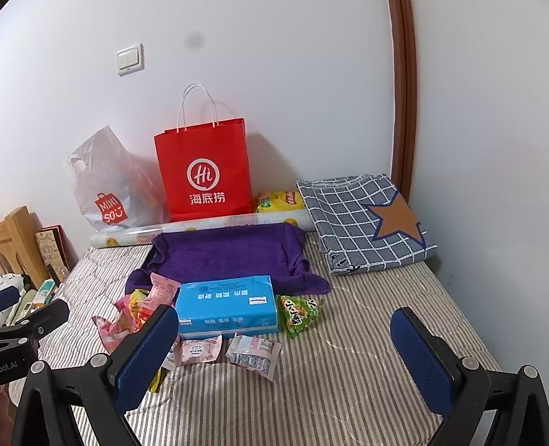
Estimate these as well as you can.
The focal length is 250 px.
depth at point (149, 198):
63.7 cm.
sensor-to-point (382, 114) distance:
67.5 cm.
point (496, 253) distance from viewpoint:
36.9 cm.
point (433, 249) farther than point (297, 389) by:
20.9 cm.
